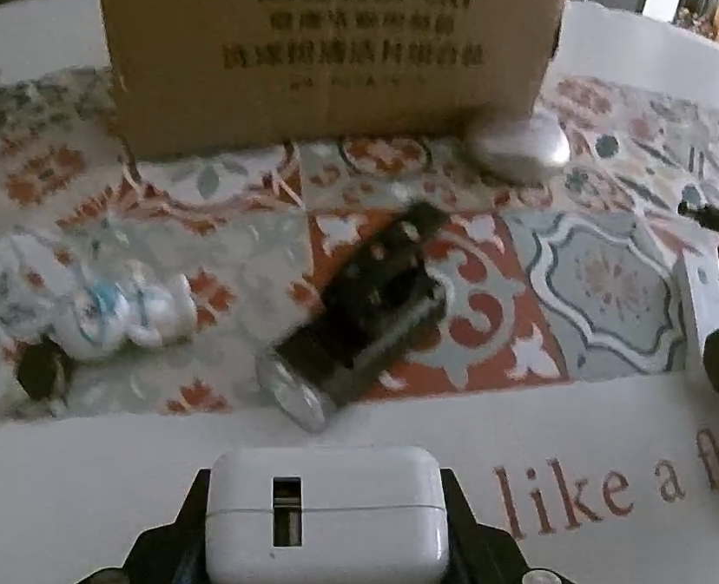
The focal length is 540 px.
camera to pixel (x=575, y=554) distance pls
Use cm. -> About 14.8 centimeters
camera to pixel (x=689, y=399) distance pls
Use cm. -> About 19.4 centimeters
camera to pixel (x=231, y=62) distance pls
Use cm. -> About 23.3 centimeters
